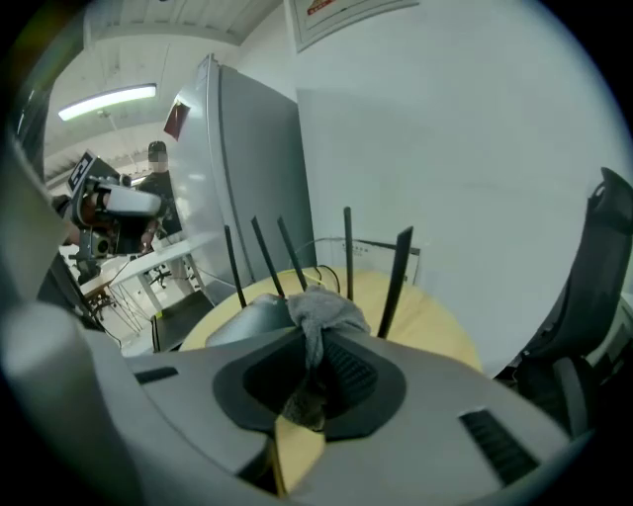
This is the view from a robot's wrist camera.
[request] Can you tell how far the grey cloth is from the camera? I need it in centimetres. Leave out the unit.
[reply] 10.0
